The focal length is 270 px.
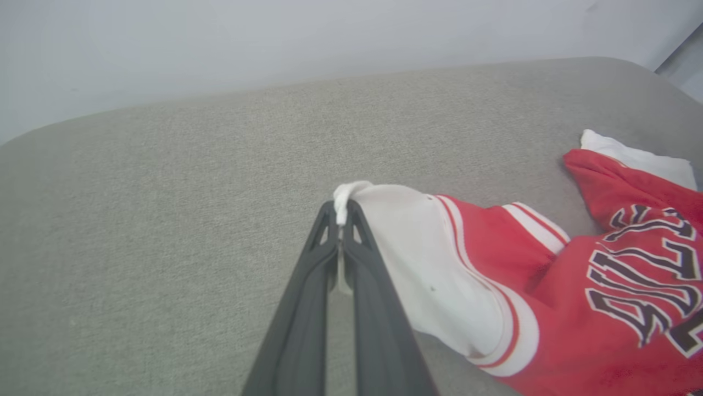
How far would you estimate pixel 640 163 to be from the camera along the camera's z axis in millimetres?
277

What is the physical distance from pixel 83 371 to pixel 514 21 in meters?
0.84

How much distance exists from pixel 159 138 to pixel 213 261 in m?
0.18

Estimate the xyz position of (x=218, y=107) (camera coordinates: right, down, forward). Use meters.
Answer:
(-0.167, -0.104, 0.338)

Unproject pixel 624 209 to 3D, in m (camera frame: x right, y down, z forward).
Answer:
(0.245, 0.018, 0.226)

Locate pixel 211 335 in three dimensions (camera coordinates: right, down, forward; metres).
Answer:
(-0.096, 0.101, 0.182)

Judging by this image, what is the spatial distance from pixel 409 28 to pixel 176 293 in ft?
1.89

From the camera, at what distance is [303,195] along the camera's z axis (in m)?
0.25

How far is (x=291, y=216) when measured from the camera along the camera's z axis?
0.24 meters

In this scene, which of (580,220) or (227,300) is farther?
(580,220)

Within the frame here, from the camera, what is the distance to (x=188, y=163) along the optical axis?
0.27 meters

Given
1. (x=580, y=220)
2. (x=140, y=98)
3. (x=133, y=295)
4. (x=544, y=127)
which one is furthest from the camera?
(x=140, y=98)

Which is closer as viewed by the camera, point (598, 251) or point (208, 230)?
point (598, 251)

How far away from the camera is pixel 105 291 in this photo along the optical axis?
0.20 metres

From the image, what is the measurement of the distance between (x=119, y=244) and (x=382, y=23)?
0.53 metres

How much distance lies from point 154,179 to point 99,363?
0.16 metres

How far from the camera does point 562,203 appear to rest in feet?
0.85

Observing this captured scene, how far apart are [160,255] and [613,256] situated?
33.8 centimetres

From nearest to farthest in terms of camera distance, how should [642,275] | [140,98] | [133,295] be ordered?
[642,275] < [133,295] < [140,98]

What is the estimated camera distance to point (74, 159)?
277mm

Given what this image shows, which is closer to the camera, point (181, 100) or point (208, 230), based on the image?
point (208, 230)

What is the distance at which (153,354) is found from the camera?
0.17m

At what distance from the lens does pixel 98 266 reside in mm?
206
